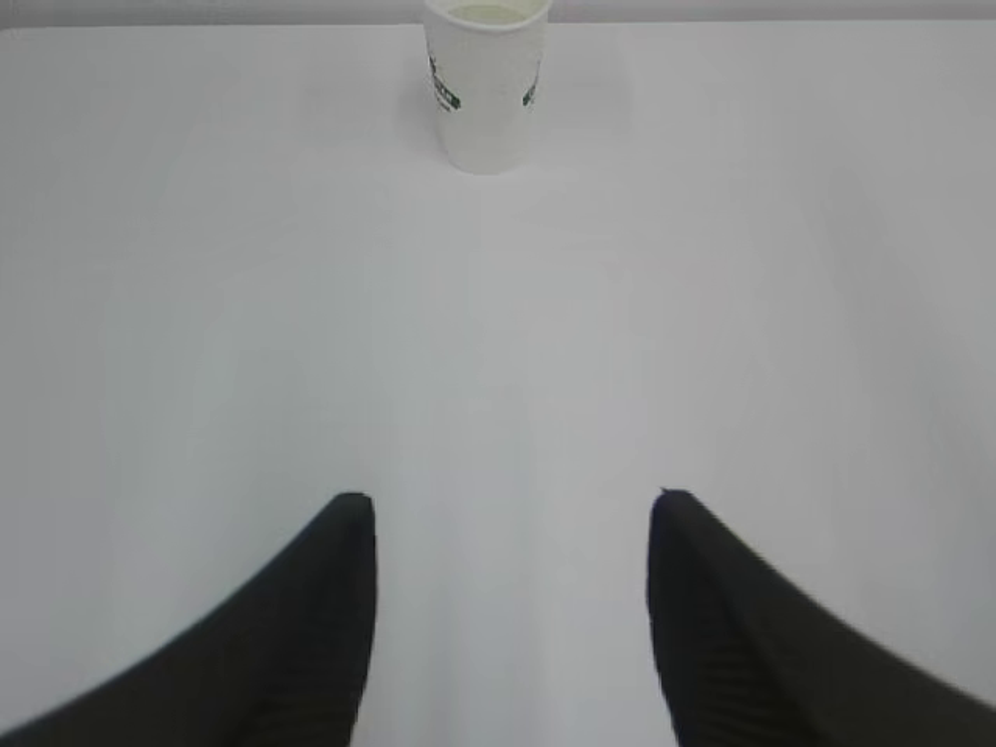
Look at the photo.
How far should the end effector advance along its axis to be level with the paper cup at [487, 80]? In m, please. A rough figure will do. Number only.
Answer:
0.37
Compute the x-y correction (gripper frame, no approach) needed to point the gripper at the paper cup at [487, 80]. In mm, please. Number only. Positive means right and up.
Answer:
(-11, 61)
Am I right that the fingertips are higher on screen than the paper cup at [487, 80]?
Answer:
no
